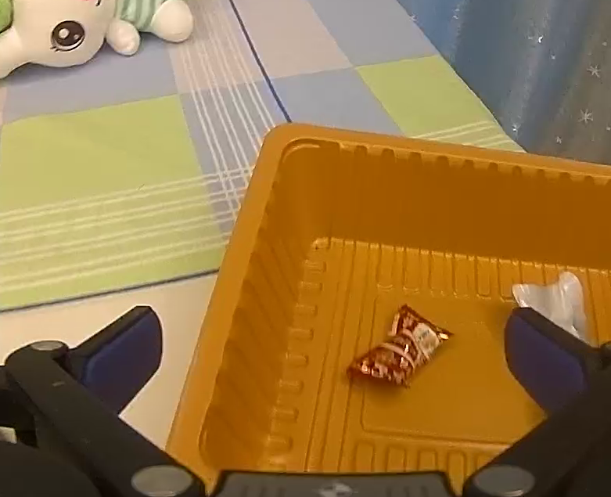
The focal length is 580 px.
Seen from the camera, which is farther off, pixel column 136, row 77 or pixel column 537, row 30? Pixel column 537, row 30.
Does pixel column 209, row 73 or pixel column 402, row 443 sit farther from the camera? Pixel column 209, row 73.
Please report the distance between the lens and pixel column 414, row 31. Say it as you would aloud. Fifty-two centimetres.
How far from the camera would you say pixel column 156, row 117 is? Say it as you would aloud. Forty-three centimetres.
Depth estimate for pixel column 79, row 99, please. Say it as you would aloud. Forty-four centimetres.
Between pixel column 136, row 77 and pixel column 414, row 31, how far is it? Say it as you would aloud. Twenty-six centimetres.
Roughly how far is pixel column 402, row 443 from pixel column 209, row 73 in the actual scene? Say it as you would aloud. Thirty-three centimetres.
